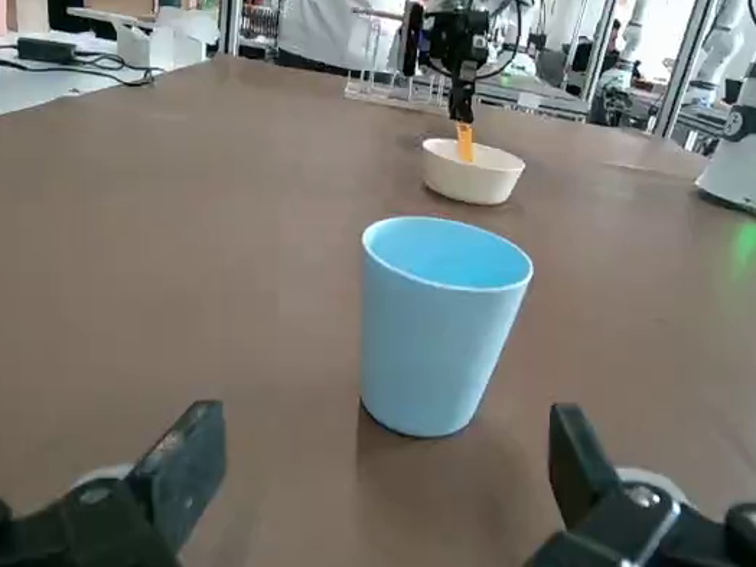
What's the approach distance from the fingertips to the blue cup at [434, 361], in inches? 3.1 inches
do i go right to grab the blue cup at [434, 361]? yes
